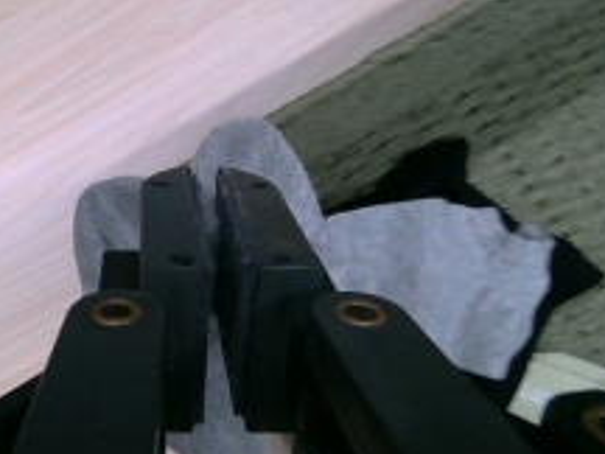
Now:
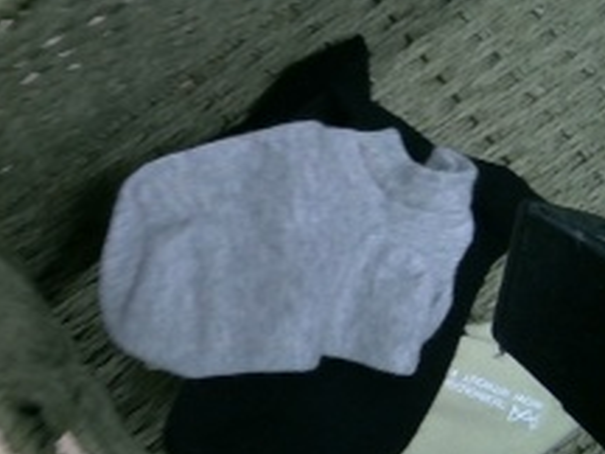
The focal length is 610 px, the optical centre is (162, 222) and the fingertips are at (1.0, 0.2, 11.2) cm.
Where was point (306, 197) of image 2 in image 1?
[435, 250]
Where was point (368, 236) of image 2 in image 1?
[474, 281]
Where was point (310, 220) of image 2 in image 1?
[438, 266]
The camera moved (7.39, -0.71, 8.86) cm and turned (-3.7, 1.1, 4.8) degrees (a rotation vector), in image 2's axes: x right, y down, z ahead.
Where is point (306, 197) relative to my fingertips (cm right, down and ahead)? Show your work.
Match in image 1: (435, 250)
Lens distortion: small
Corrected for the turn = (435, 250) rotated by (3.7, -1.1, -4.8) degrees = (421, 188)
Parallax in x = 421 - 306 = 115 px
Pixels from centre = 421 - 162 = 259 px
Depth = (focal length × move right - pixels from centre × move ahead) / parallax = (610 × 7.39 - 259 × 8.86) / 115 = (4507.9 - 2294.74) / 115 = 2213.16 / 115 = 19.2 cm
Right of the camera = (x - centre x) × depth / focal length = (306 - 162) × 19.2 / 610 = 4.5 cm
Down from the camera = (y - centre y) × depth / focal length = (197 - 222) × 19.2 / 610 = -0.8 cm
From the fingertips = (right, down, depth) - fingertips = (4.5, -0.8, 19.2) - (1.0, 0.2, 11.2) = (3.5, -1.0, 8.0) cm
Would the fingertips close on that exact spot? no
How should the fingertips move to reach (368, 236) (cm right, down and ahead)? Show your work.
Match in image 1: (474, 281)
Lens distortion: small
Corrected for the turn = (474, 281) rotated by (3.7, -1.1, -4.8) degrees = (461, 216)
Parallax in x = 461 - 368 = 93 px
Pixels from centre = 461 - 162 = 299 px
Depth = (focal length × move right - pixels from centre × move ahead) / parallax = (610 × 7.39 - 299 × 8.86) / 93 = (4507.9 - 2649.14) / 93 = 1858.76 / 93 = 20.0 cm
Right of the camera = (x - centre x) × depth / focal length = (368 - 162) × 20.0 / 610 = 6.8 cm
Down from the camera = (y - centre y) × depth / focal length = (236 - 222) × 20.0 / 610 = 0.5 cm
From the fingertips = (right, down, depth) - fingertips = (6.8, 0.5, 20.0) - (1.0, 0.2, 11.2) = (5.8, 0.3, 8.8) cm
Would the fingertips close on that exact spot? no
